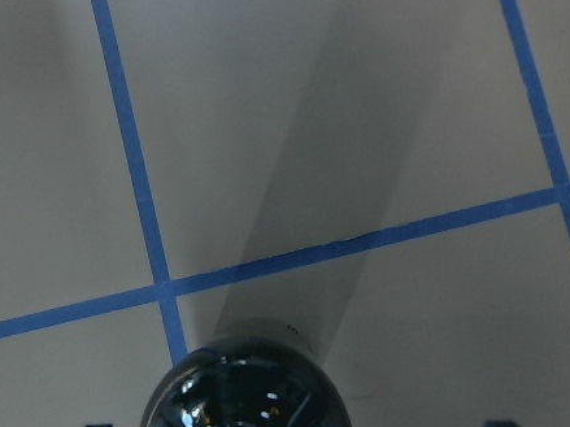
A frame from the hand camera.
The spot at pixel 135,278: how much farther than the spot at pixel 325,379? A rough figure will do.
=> ~13 cm
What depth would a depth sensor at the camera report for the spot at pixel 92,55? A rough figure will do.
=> ~36 cm
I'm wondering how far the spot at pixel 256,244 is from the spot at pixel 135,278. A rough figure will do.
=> ~7 cm
